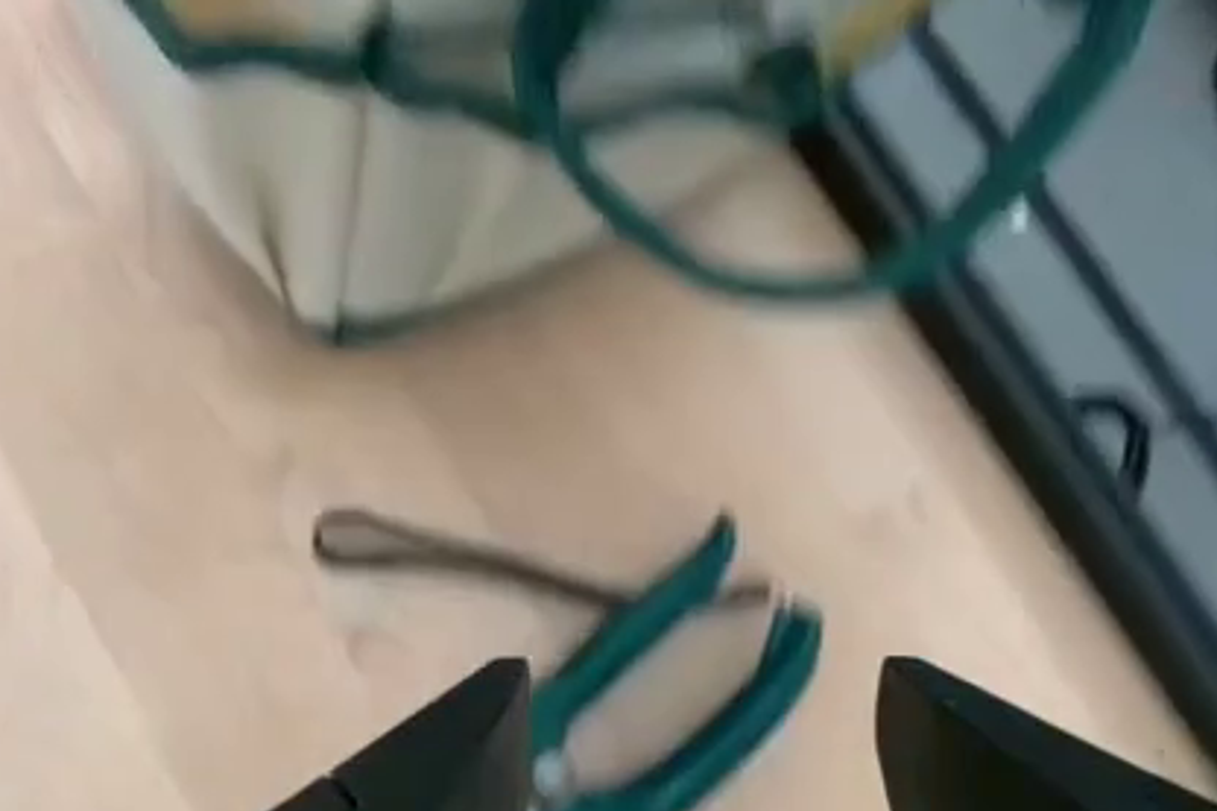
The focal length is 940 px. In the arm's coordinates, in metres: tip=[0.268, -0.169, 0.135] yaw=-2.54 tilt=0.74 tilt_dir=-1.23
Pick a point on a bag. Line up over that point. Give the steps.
Bag: at (411, 144)
Where the gripper would land: (519, 788)
Error right in the image ≈ -0.040 m
Error up in the image ≈ 0.113 m
Image right, in the arm's axes = (cos(yaw), sin(yaw)) = (cos(-2.54), sin(-2.54)) = (-0.824, -0.566)
Image up, in the arm's axes = (-sin(yaw), cos(yaw)) = (0.566, -0.824)
Move = error right × image right + error up × image up = -0.040 × (-0.824, -0.566) + 0.113 × (0.566, -0.824) = (0.097, -0.070) m
Target = tip + move = (0.268, -0.169) + (0.097, -0.070) = (0.365, -0.239) m
Distance to move = √(0.097² + (-0.070)²) = 0.120 m
Lined up before moving (within 0.02 m)? 0.120 ≥ 0.02, so no
